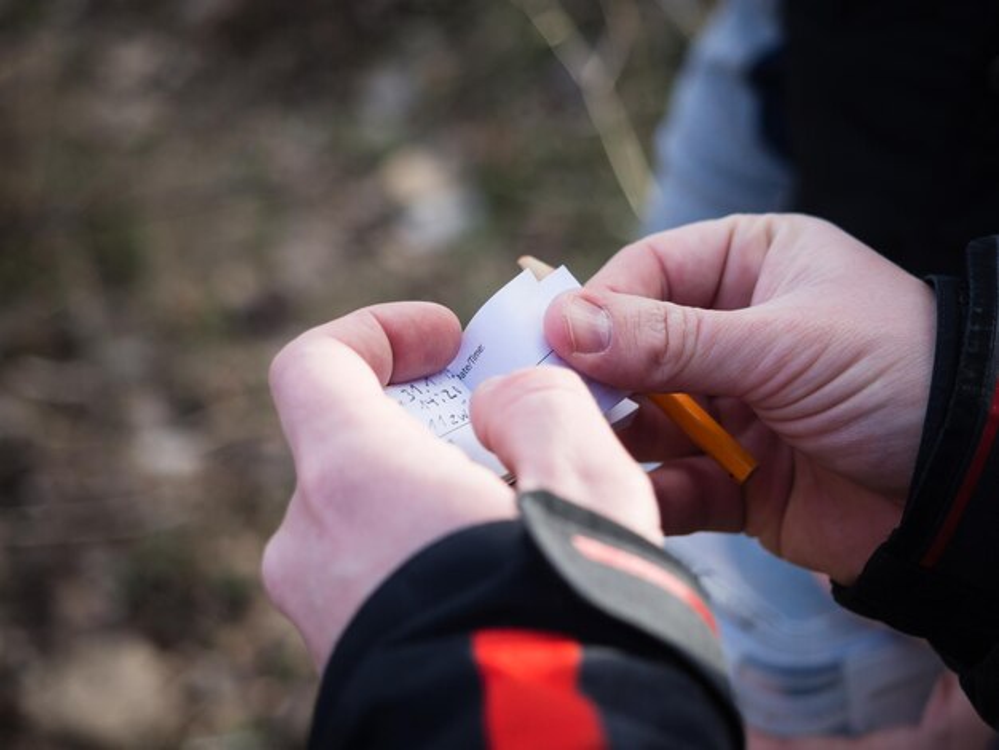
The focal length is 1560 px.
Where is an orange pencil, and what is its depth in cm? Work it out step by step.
Position in the image: (683, 412)
Edge pixels: (524, 256), (750, 473)
Size in the image = sqrt((750 - 524)^2 + (473 - 256)^2) = 313 px
True size: about 8.7 cm
Distance = focal length * true size / size in the image = 1560 * 8.7 / 313 = 43.4 cm
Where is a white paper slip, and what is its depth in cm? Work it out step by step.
Position in the image: (497, 356)
Edge pixels: (420, 420), (576, 286)
Size in the image = sqrt((576 - 420)^2 + (420 - 286)^2) = 206 px
True size: about 5.4 cm
Distance = focal length * true size / size in the image = 1560 * 5.4 / 206 = 40.9 cm
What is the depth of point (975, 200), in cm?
53.1
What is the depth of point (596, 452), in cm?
35.7
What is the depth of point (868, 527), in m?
0.447
